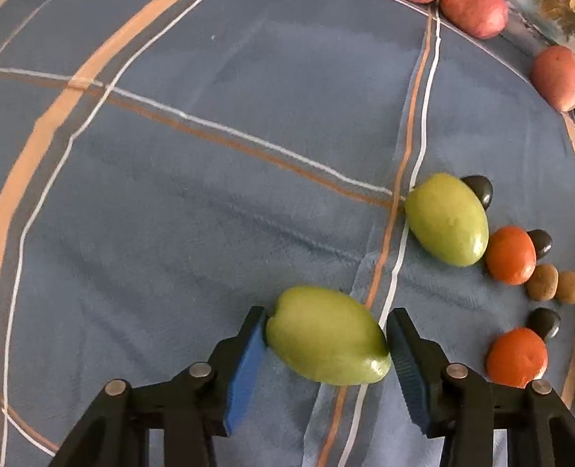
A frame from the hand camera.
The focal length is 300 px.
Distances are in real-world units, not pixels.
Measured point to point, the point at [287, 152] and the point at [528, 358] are 17.2 centimetres apart.
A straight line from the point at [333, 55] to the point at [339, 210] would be 11.2 centimetres long.
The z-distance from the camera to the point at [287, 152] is 14.9 centimetres.
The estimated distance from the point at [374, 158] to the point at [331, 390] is 12.2 centimetres.
